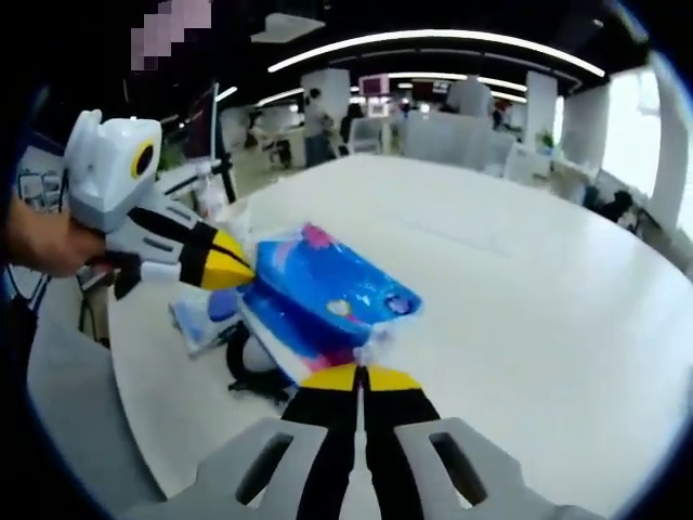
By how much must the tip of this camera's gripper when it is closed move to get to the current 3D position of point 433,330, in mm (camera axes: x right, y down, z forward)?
(76, 22, 117)

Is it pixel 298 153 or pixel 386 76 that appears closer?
pixel 386 76

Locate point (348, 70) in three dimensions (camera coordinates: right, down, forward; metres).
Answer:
(-0.215, -4.591, 4.052)

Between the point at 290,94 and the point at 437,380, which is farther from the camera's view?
the point at 290,94

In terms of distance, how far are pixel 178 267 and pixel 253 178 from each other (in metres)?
4.388

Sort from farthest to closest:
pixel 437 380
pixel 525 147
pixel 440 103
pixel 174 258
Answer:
pixel 440 103 → pixel 525 147 → pixel 437 380 → pixel 174 258

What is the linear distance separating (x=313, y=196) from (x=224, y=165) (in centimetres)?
38.9

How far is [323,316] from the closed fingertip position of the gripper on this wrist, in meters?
0.044

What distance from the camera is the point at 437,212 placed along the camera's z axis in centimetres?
48.1

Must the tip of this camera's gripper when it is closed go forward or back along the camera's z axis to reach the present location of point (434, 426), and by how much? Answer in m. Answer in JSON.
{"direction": "back", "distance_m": 0.074}

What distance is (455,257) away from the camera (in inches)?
13.82

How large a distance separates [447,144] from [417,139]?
170mm

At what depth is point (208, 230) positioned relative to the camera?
16.4cm

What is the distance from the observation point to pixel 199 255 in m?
0.139

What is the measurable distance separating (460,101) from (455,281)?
2.519 m

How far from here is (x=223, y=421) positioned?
6.25 inches

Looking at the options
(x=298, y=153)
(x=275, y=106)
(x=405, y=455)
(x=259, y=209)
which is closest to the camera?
(x=405, y=455)

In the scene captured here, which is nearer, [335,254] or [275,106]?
[335,254]

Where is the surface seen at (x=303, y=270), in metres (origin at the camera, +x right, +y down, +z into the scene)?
(-0.042, 0.006, 0.178)

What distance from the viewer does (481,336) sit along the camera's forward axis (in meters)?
0.229

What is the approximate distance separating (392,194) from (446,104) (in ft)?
7.588

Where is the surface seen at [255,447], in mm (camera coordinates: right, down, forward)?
(-29, 53, 45)

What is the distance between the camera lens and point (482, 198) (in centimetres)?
55.4

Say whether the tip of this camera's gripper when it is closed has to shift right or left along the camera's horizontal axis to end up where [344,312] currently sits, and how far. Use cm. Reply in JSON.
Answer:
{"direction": "left", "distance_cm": 2.0}

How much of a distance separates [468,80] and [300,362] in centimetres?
276.5

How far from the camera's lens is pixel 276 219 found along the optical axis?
0.501 m

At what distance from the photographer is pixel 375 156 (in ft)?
3.286
